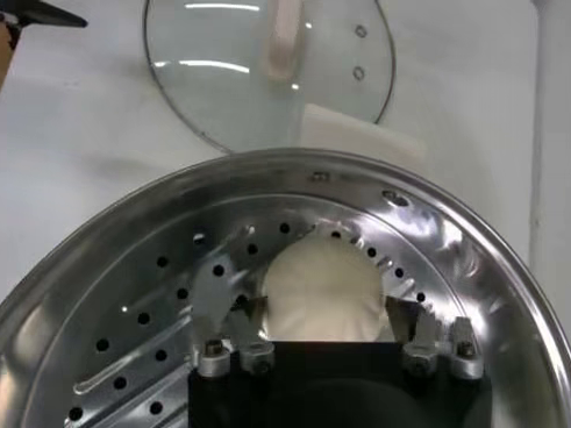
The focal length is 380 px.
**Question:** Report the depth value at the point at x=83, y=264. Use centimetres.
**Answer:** 20.3 cm

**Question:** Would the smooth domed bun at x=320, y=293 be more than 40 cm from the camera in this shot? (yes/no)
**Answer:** no

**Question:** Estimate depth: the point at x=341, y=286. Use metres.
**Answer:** 0.231 m

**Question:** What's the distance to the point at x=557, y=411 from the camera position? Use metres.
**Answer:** 0.199 m

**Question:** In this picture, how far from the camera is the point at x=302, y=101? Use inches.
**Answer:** 16.5 in

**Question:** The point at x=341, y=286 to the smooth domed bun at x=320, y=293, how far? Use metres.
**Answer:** 0.014 m

